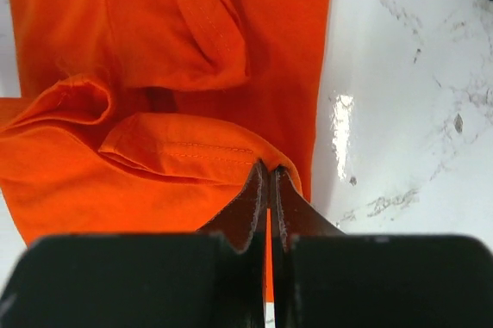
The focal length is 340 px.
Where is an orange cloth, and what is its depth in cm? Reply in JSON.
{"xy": [171, 34], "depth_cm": 21.1}
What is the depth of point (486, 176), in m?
0.233
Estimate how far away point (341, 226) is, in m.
0.252
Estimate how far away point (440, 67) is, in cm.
21.7
